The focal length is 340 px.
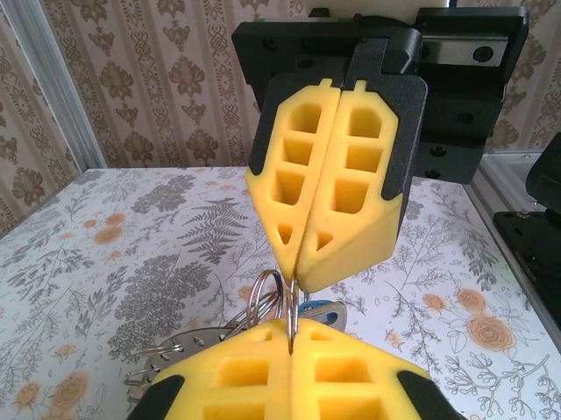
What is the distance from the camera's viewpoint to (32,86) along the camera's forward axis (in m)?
0.618

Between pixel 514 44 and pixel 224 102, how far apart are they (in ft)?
1.917

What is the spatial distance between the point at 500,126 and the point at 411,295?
416mm

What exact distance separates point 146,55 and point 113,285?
0.422 m

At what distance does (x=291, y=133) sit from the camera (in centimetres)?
11.1

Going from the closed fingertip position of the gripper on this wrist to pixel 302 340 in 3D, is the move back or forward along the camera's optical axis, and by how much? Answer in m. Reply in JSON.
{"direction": "back", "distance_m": 0.017}

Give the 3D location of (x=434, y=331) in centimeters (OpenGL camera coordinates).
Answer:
(14.6, -11.7, -32.9)

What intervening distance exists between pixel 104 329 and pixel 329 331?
0.360 meters

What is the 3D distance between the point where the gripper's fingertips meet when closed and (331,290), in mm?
299

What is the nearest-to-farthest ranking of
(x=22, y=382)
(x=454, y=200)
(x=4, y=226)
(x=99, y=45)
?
(x=22, y=382)
(x=454, y=200)
(x=4, y=226)
(x=99, y=45)

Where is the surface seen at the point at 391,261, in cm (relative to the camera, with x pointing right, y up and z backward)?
(13.1, -6.2, -41.4)

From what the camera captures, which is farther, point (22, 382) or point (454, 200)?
point (454, 200)

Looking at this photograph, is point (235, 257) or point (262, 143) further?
point (235, 257)

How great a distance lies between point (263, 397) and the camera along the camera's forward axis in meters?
0.058

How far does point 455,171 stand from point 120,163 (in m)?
0.753

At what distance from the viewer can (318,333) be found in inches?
3.19

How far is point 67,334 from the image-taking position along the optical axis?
0.361 metres

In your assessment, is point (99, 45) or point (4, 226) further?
point (99, 45)

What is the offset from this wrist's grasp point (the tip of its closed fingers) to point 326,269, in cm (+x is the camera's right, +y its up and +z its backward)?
(1.1, 1.7, -0.7)

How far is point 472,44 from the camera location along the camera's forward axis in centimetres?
11.5

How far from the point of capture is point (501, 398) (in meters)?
0.274

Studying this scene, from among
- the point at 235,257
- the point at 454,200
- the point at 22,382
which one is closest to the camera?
the point at 22,382

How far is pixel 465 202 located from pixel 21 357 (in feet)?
1.897

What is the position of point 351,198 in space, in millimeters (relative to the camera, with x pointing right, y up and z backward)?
(21, 4, -105)

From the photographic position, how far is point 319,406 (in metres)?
0.056

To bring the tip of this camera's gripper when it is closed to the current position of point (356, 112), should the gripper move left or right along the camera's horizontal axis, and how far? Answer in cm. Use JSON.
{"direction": "right", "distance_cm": 2.1}

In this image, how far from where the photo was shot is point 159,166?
2.445ft
